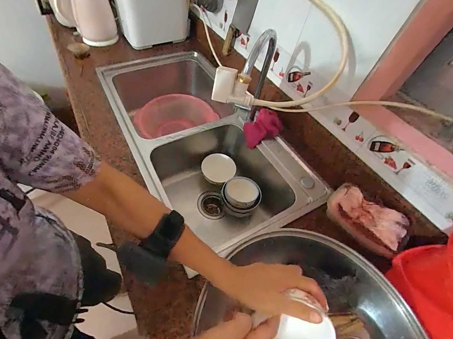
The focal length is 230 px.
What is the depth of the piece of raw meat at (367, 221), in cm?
50.3
